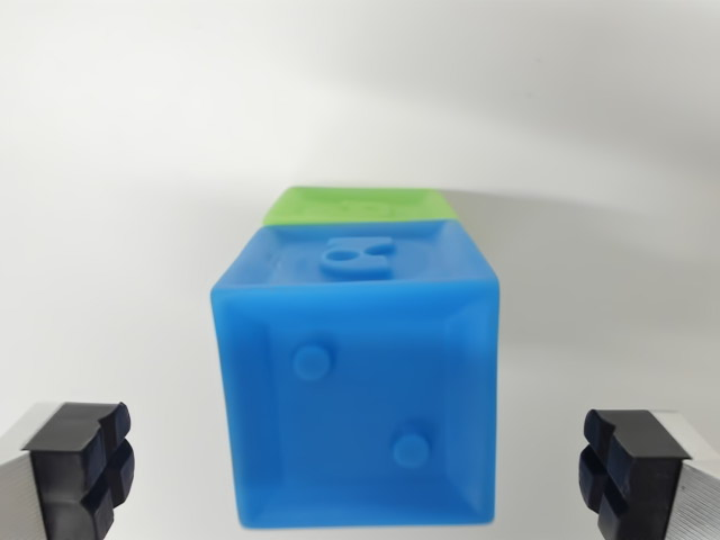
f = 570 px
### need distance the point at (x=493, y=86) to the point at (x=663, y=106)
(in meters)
About 0.057 meters, straight-line.

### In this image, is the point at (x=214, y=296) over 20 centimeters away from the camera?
no

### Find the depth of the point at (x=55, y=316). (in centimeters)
Depth: 21.7 centimeters.

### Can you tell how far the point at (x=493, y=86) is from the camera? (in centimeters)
19.0 centimeters.

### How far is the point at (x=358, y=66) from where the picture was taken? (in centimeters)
Looks like 18.9 centimeters.

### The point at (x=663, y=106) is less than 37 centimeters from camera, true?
yes

